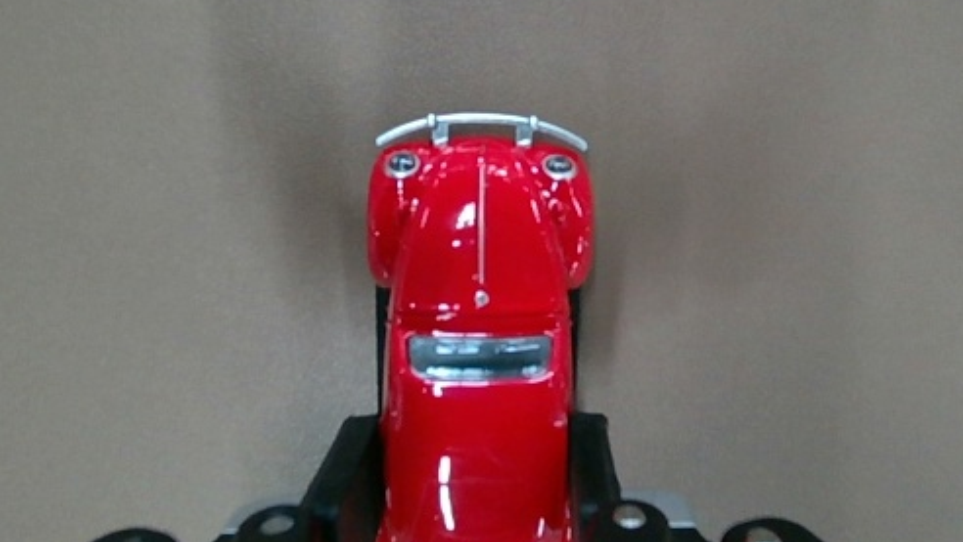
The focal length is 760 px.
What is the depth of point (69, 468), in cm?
16.9
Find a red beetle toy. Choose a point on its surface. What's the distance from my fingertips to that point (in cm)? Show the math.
Where the fingertips would meet: at (475, 457), depth ≈ 16.4 cm
Red beetle toy: at (480, 220), depth ≈ 13.9 cm
Forward = object depth - fingertip depth = 13.9 - 16.4 = -2.5 cm
Right of the fingertips ≈ 0.3 cm
Down from the fingertips ≈ -5.3 cm
Distance = sqrt(forward^2 + right^2 + down^2) = sqrt((-2.5)^2 + 0.3^2 + (-5.3)^2) = 5.9 cm
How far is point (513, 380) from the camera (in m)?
0.14
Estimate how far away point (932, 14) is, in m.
0.16
